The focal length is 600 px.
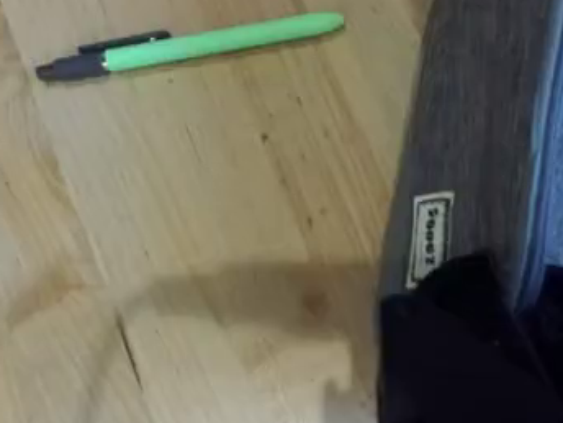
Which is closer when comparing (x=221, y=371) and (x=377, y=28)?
(x=221, y=371)

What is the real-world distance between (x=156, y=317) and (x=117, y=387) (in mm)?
35

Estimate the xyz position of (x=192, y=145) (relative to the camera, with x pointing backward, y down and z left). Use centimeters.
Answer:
(-29.4, -3.1, 4.1)

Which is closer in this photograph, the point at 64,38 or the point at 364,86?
the point at 364,86

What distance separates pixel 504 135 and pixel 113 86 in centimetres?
20.0

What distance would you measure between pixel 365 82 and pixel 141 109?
10.8 centimetres

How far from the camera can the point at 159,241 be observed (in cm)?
28.7

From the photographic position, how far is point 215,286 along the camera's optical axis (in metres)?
0.28

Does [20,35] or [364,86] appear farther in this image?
[20,35]

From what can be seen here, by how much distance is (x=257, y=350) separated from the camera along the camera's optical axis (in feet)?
0.88

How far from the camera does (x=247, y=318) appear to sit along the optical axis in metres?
0.27

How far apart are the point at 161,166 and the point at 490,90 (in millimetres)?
164

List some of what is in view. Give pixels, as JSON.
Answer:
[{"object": "bag", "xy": [517, 104]}]

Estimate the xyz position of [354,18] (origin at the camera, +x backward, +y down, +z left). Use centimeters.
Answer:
(-29.5, -9.4, -3.6)

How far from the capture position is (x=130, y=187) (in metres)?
0.29

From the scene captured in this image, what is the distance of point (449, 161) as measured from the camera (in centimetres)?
20.0

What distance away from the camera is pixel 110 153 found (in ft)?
0.98

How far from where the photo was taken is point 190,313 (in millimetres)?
278
